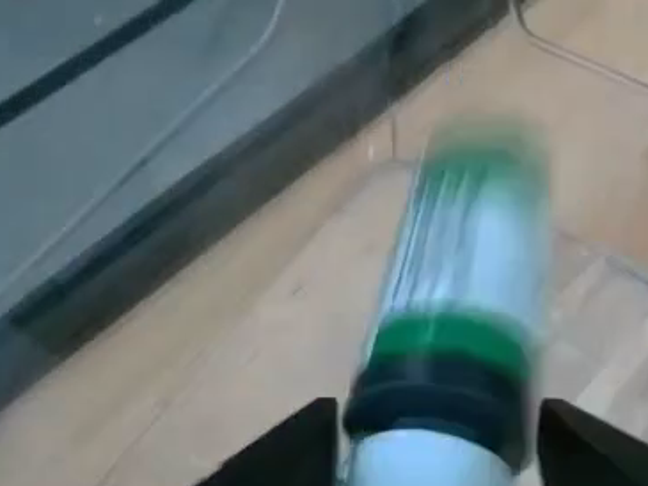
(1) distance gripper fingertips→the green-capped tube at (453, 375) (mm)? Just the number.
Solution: 18
